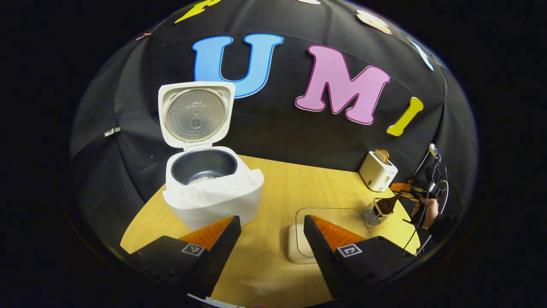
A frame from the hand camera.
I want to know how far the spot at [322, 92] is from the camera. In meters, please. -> Its depth is about 0.406 meters.
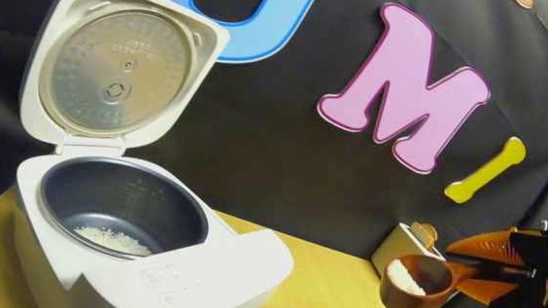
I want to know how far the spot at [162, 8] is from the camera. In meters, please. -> Its depth is about 0.308 meters.
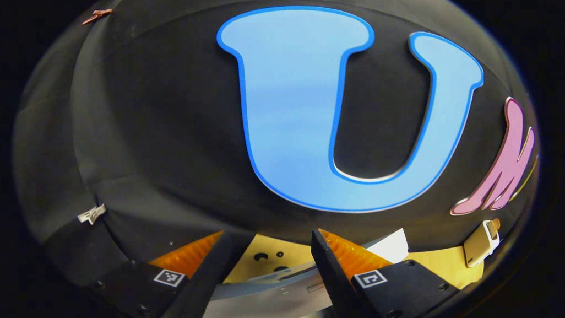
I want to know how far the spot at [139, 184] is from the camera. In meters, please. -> Its depth is about 0.326 meters.
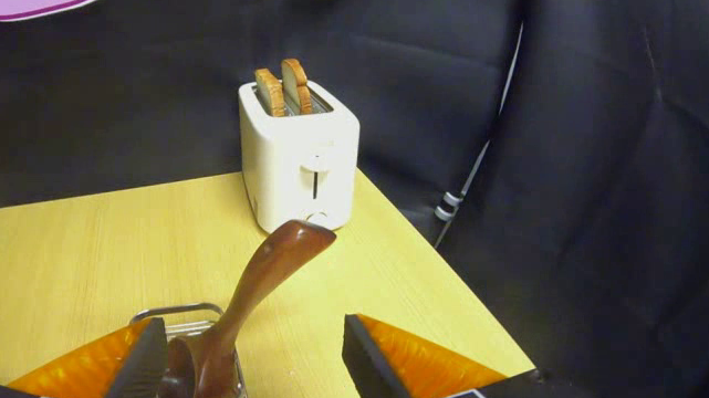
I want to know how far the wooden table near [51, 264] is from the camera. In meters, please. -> Its depth is about 0.322 meters.
